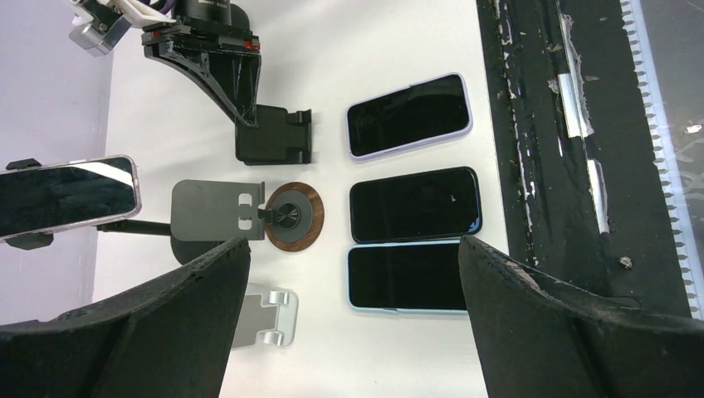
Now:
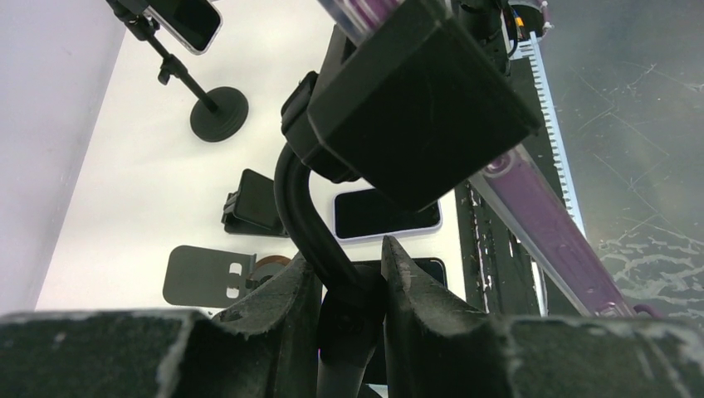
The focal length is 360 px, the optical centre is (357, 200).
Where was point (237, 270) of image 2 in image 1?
[248, 201]
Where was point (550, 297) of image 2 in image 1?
[610, 201]
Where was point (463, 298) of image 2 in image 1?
[500, 210]
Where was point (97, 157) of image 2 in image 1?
[119, 104]
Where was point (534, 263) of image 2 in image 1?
[591, 161]
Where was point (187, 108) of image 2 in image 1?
hidden
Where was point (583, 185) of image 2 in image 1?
[666, 48]
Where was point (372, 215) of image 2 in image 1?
[390, 126]
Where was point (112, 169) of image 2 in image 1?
[134, 115]
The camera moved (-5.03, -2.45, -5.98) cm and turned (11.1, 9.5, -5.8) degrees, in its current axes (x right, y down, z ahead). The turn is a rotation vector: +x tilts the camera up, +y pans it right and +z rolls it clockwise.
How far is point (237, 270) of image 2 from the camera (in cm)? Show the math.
Match in image 1: (248, 201)
Lens distortion: small
Without the rotation = (248, 201) rotated by (-11.1, -9.5, 5.8) degrees = (173, 259)
Disparity in x = 173 - 237 = -64 px
Pixels from centre = 173 - 357 = -184 px
Depth = (focal length × move right - pixels from centre × move ahead) / disparity = (360 × (-5.03) - (-184) × (-5.98)) / (-64) = (-1810.8 - 1100.32) / (-64) = -2911.12 / (-64) = 45.5 cm
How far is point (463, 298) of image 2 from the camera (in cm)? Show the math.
Match in image 1: (500, 210)
Lens distortion: small
Without the rotation = (500, 210) rotated by (-11.1, -9.5, 5.8) degrees = (432, 290)
Disparity in x = 432 - 463 = -31 px
Pixels from centre = 432 - 357 = 75 px
Depth = (focal length × move right - pixels from centre × move ahead) / disparity = (360 × (-5.03) - 75 × (-5.98)) / (-31) = (-1810.8 - (-448.5)) / (-31) = -1362.3 / (-31) = 43.9 cm
